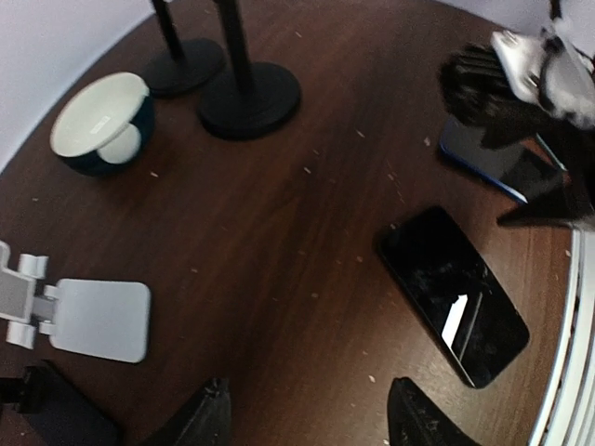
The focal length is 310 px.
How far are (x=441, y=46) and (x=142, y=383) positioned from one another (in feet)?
1.696

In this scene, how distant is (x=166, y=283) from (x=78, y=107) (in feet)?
0.723

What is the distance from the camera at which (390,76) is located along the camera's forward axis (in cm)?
32.7

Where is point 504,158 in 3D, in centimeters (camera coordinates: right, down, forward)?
(20.4, -7.6, 27.1)

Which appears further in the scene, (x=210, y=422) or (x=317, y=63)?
(x=317, y=63)

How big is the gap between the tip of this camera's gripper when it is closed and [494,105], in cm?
12.7

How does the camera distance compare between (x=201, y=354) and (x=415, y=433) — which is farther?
(x=201, y=354)

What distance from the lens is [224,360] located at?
215 mm

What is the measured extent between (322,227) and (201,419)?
0.647 ft

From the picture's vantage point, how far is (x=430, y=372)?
20.5cm

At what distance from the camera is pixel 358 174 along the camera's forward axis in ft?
0.897

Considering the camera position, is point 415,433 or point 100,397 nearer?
point 415,433

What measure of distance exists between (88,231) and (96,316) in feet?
0.296

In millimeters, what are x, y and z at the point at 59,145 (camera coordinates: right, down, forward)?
(-242, -86, 234)

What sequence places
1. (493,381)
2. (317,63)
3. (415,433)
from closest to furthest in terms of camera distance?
(415,433) < (493,381) < (317,63)

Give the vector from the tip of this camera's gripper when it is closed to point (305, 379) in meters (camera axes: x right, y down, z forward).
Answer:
(-0.001, 0.052, 0.115)

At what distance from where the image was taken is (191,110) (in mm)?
316

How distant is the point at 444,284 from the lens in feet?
0.737

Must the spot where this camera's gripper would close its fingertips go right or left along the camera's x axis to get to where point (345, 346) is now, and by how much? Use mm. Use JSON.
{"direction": "right", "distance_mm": 28}

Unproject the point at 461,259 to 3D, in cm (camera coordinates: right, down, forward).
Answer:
(12.6, 2.2, 23.2)

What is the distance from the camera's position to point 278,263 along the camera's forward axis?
0.799 ft

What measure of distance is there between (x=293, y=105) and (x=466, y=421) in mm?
320

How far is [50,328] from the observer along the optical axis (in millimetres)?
208

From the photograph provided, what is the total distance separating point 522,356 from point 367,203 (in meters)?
0.189

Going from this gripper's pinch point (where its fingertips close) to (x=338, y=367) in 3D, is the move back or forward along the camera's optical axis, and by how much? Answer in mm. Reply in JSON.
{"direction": "forward", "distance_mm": 118}

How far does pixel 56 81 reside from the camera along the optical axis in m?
0.358

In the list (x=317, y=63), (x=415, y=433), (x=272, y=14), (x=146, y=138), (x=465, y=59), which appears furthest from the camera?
(x=272, y=14)
